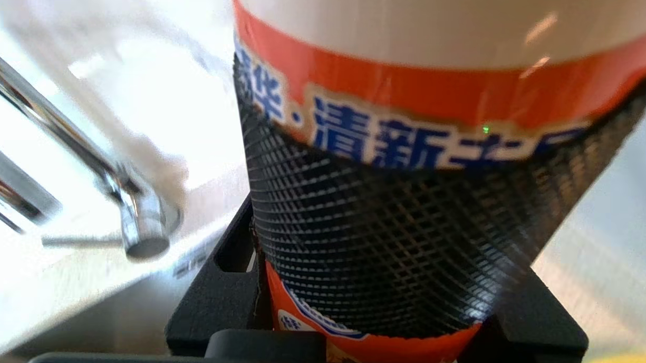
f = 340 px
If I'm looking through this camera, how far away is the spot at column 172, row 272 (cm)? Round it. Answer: 45 centimeters.
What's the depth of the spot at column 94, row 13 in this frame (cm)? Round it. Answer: 34 centimeters.
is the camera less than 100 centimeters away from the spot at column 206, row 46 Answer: Yes.
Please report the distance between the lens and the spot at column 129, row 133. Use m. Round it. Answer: 0.40 meters.
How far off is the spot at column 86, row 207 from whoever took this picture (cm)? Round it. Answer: 45 centimeters.
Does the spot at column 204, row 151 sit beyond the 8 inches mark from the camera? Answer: Yes.
